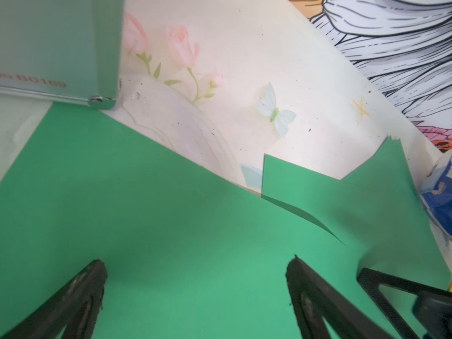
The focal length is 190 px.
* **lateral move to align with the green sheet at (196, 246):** 2 millimeters to the left
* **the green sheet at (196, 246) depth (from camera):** 120 millimeters
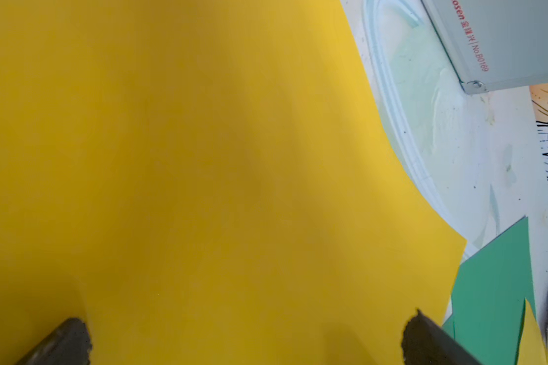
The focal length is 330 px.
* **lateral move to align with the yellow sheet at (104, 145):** 45 millimeters to the left
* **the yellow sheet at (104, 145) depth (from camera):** 102 millimeters
